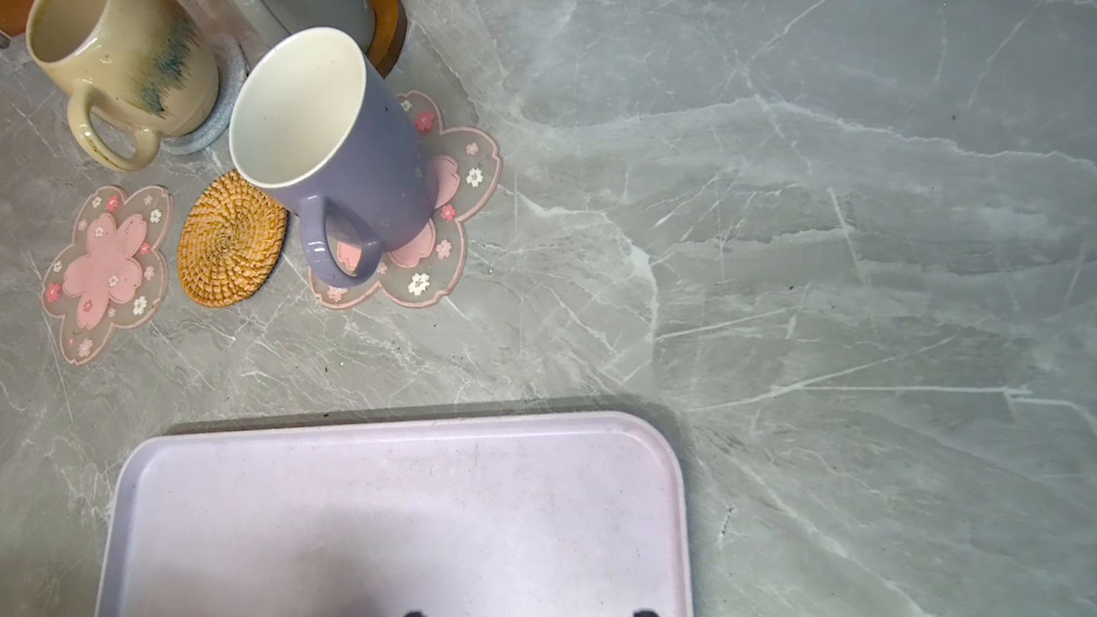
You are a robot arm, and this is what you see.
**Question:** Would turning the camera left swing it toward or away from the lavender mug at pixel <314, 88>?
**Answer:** toward

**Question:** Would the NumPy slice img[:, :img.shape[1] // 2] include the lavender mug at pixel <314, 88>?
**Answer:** yes

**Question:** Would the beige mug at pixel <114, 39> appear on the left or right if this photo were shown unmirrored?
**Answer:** left

